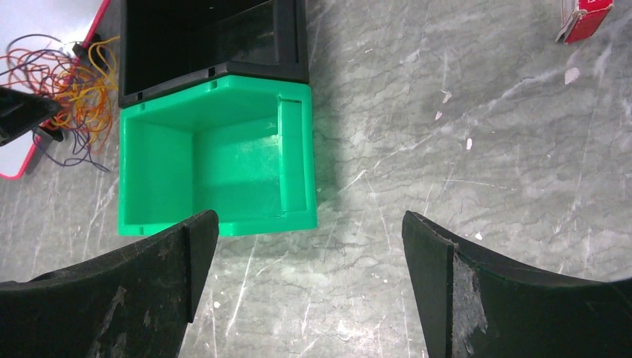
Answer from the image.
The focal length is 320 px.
### If the arm reached for the image centre instead of the adjoining green bin at pixel [217, 145], which way would it be off from the adjoining green bin at pixel [217, 145], left or right?
a) left
b) right
b

### Is the black bin at pixel [194, 41] lost if only the left half of the frame is kept?
a) no
b) yes
a

